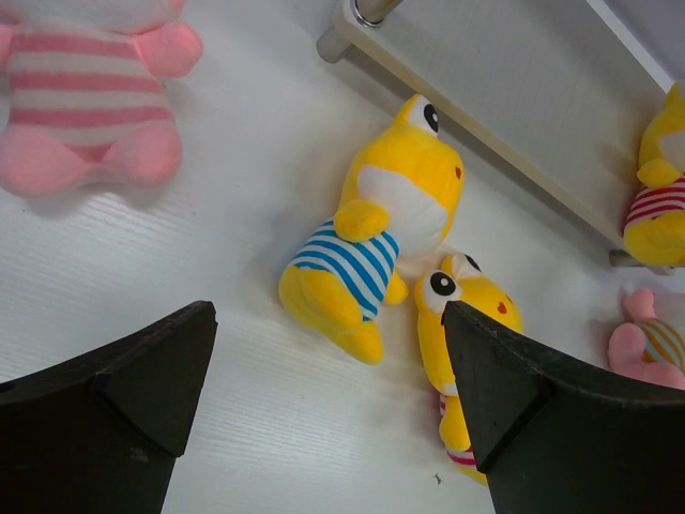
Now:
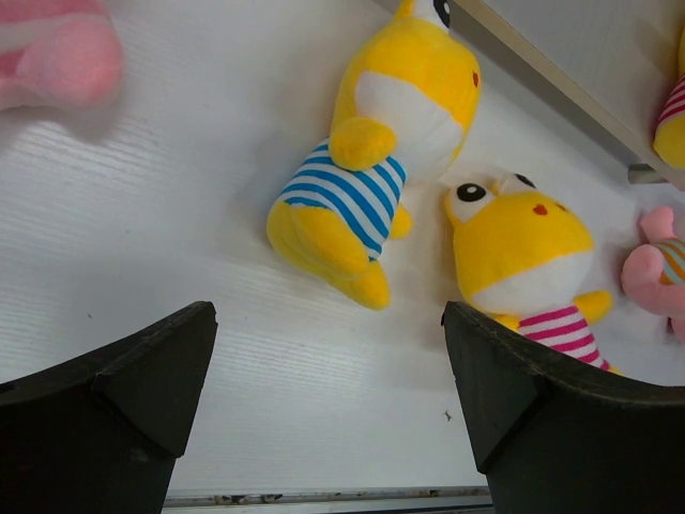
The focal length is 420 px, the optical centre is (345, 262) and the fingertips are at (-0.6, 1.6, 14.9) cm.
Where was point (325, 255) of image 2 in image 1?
[325, 309]
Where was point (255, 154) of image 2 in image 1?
[273, 226]
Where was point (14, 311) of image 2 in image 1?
[62, 346]
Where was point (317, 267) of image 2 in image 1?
[318, 321]
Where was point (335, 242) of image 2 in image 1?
[334, 299]
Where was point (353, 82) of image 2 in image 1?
[356, 172]
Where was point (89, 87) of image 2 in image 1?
[156, 172]
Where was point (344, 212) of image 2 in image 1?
[343, 276]
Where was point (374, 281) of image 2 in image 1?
[368, 337]
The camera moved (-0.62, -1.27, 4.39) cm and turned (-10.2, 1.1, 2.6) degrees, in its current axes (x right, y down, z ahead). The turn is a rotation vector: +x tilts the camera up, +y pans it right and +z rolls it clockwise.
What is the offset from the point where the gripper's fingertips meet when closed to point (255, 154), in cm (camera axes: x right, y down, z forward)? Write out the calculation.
In image 1: (273, 226)
Lens distortion: small
Corrected for the turn = (273, 226) rotated by (10.2, -1.1, -2.6) degrees = (259, 152)
Shift in x = 259 − 255 = 4 px, too small to triangulate
Depth by eye ≈ 27.7 cm
Right of the camera = (x − centre x) × depth ÷ focal length = (255 − 345) × 27.7 ÷ 420 = -5.9 cm
Down from the camera = (y − centre y) × depth ÷ focal length = (154 − 262) × 27.7 ÷ 420 = -7.1 cm
Offset = (right, down, depth) − fingertips = (-5.9, -7.1, 27.7) − (-0.6, 1.6, 14.9) = (-5.3, -8.7, 12.8) cm
Would closing now pinch that exact spot? no
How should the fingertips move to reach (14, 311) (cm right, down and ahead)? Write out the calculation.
In image 1: (62, 346)
Lens distortion: small
Corrected for the turn = (62, 346) rotated by (10.2, -1.1, -2.6) degrees = (59, 283)
Shift in x = 59 − 14 = 45 px
Pixels from centre = 59 − 345 = -286 px
Depth = (focal length × move right − pixels from centre × move ahead) ÷ shift = (420 × (-0.62) − (-286) × 4.39) ÷ 45 = (-260.4 − (-1255.54)) ÷ 45 = 995.14 ÷ 45 = 22.1 cm
Right of the camera ≈ -17.6 cm
Down from the camera ≈ 2.6 cm
Offset = (right, down, depth) − fingertips = (-17.6, 2.6, 22.1) − (-0.6, 1.6, 14.9) = (-17.0, 1.0, 7.2) cm
Would closing now pinch that exact spot? no
